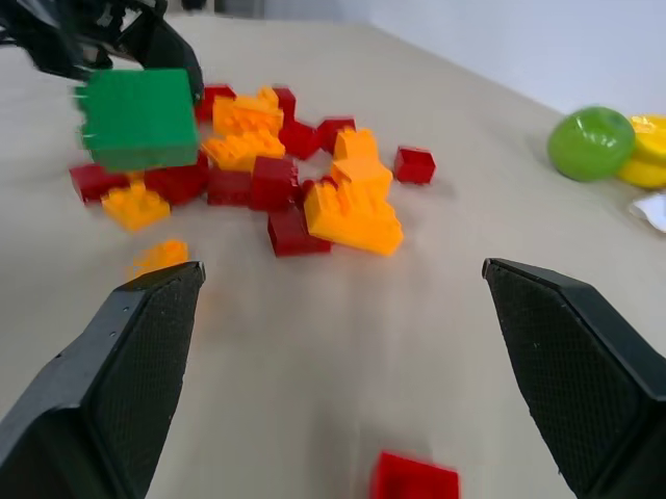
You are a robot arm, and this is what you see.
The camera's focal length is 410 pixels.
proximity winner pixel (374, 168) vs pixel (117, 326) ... pixel (117, 326)
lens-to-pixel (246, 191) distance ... 11 inches
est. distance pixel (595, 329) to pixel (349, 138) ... 12 inches
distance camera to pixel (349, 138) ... 14 inches
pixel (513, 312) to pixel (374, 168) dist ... 9 inches
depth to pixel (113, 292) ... 3 inches
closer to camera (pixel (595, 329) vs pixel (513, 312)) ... pixel (595, 329)
